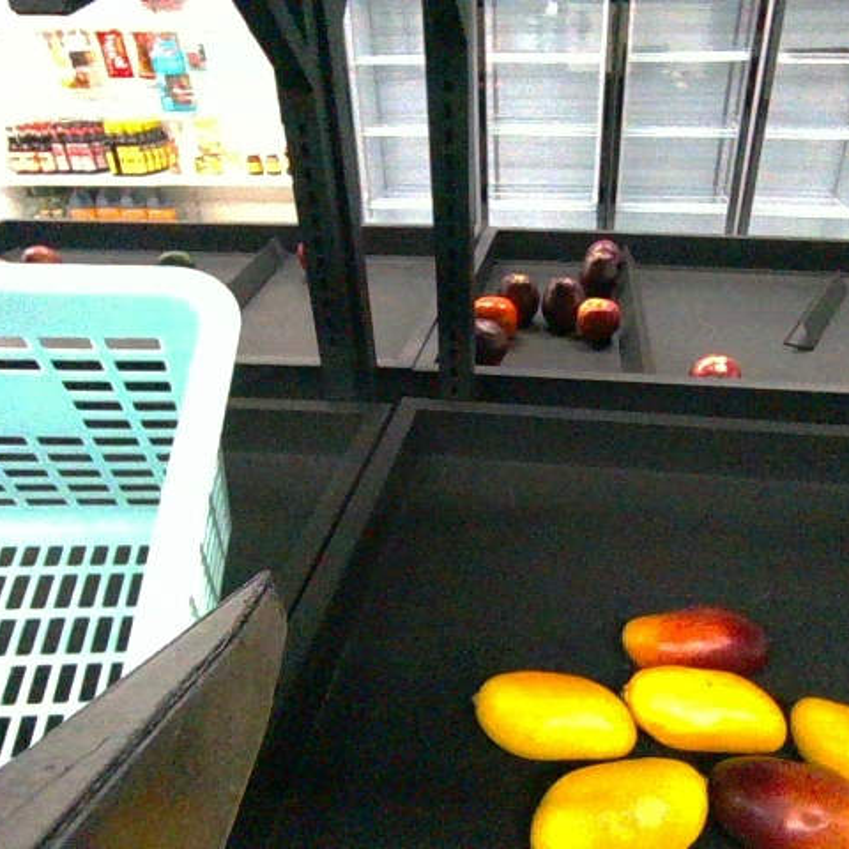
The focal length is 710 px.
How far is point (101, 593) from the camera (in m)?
0.440
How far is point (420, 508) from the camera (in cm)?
80.4
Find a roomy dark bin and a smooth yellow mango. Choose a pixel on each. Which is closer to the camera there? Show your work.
Roomy dark bin: pixel (519, 513), depth ~ 79.3 cm
Smooth yellow mango: pixel (554, 713), depth ~ 52.0 cm
Compare the depths: 52.0 < 79.3
Closer to the camera: smooth yellow mango
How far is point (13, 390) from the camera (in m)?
0.365
